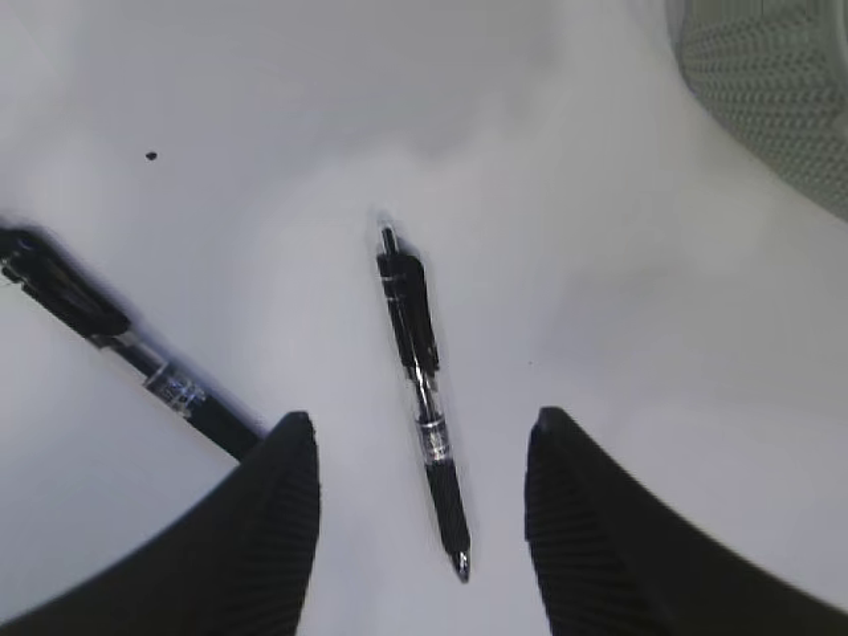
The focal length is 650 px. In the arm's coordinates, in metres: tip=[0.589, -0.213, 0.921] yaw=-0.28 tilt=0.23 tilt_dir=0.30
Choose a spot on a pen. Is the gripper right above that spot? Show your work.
Pen: pixel (402, 270)
Where the gripper would land: (348, 261)
Offset right in the picture ≈ 0.019 m
Offset up in the picture ≈ -0.002 m
Picture right, in the arm's axes = (cos(yaw), sin(yaw)) = (cos(-0.28), sin(-0.28)) = (0.961, -0.276)
Picture up, in the arm's axes = (-sin(yaw), cos(yaw)) = (0.276, 0.961)
Move = offset right × picture right + offset up × picture up = 0.019 × (0.961, -0.276) + (-0.002) × (0.276, 0.961) = (0.018, -0.007) m
Goal = tip + move = (0.589, -0.213) + (0.018, -0.007) = (0.607, -0.220) m
Distance to move = √(0.018² + (-0.007)²) = 0.019 m
Lined up (within 0.02 m)? 0.019 < 0.02, so yes
